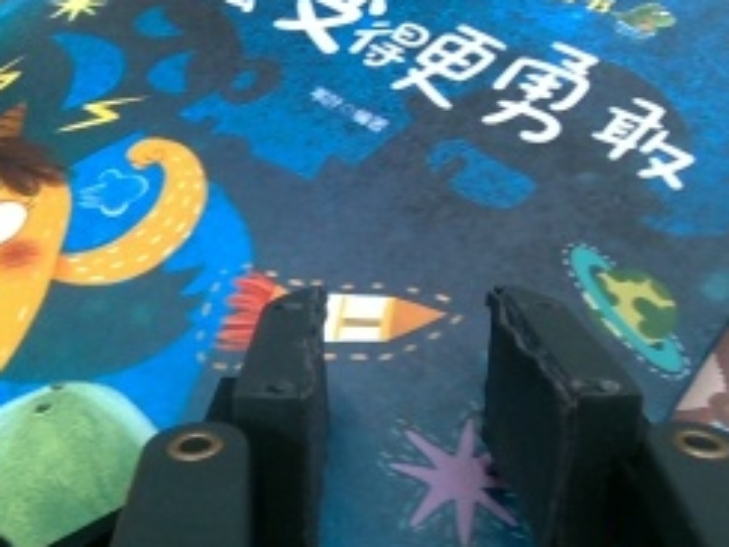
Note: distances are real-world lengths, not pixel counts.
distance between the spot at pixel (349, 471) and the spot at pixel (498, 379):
33 mm
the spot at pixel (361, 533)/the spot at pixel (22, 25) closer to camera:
the spot at pixel (361, 533)
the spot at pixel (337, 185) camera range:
143 mm
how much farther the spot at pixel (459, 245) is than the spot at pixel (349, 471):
25 mm
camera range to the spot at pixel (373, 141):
150 mm
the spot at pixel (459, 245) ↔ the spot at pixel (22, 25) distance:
150 mm
